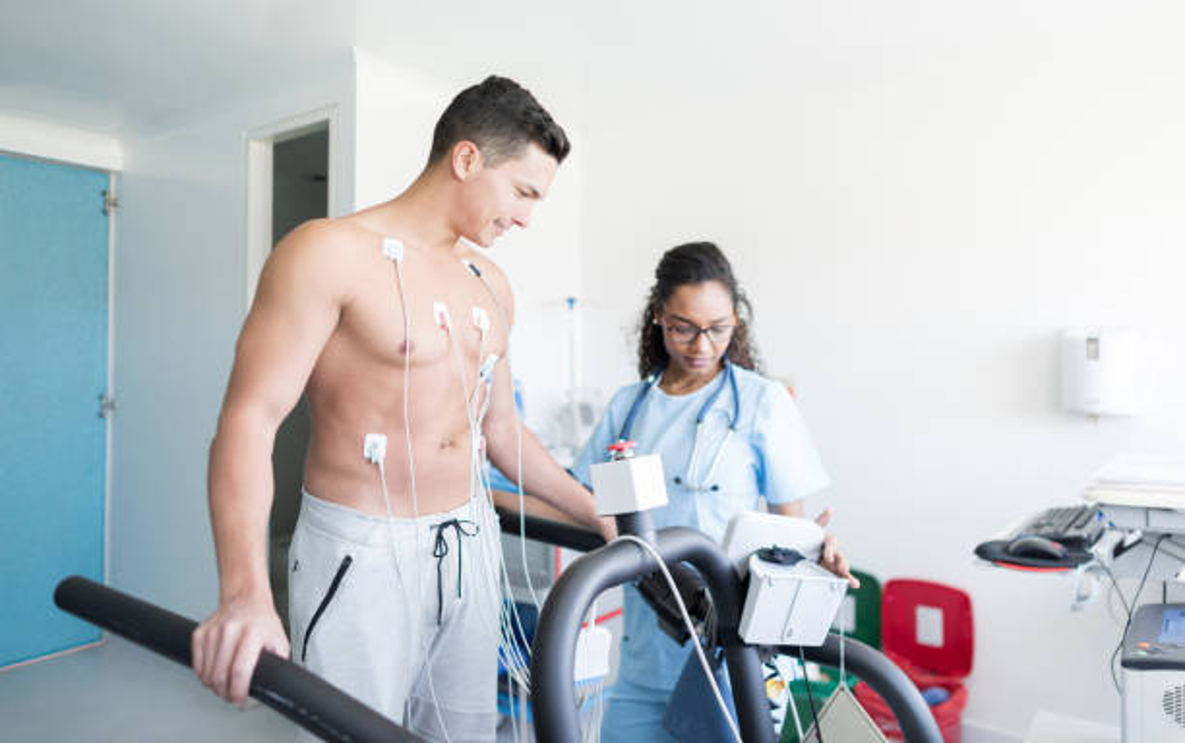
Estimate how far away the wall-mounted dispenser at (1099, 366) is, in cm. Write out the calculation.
Edge pixels: (1099, 327), (1099, 417)
Physical size ≈ 27.0 cm
Apparent size = 417 − 327 = 90 px
Focal length ≈ 770 px
Depth = focal length × physical size ÷ apparent size = 770 × 27.0 ÷ 90 = 231.0 cm
